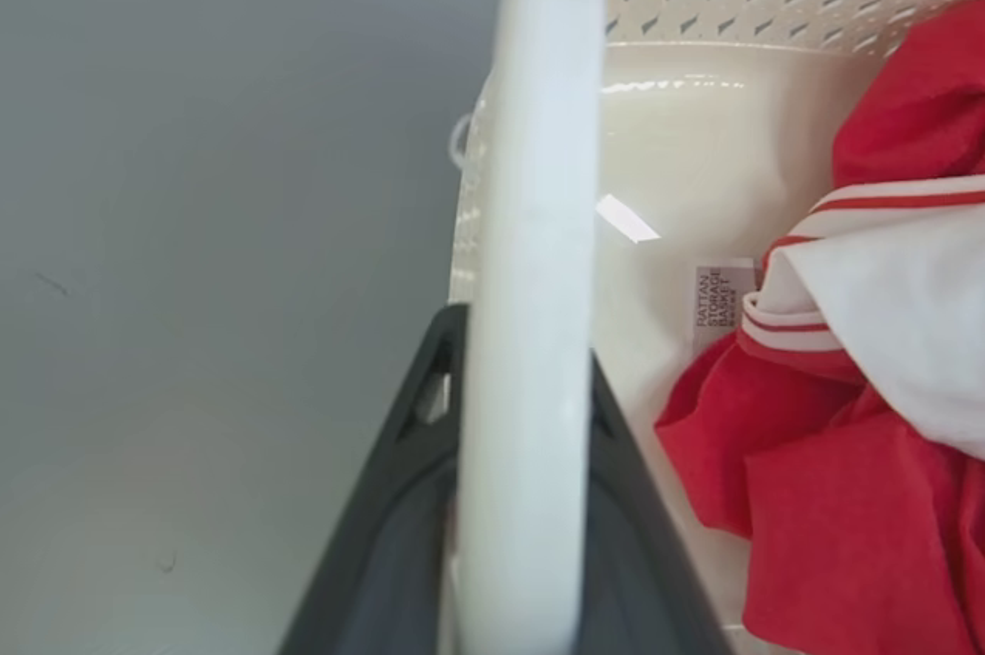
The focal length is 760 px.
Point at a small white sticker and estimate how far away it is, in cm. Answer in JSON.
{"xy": [724, 277], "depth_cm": 23.5}
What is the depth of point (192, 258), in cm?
33.3
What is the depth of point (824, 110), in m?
0.23
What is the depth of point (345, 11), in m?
0.35
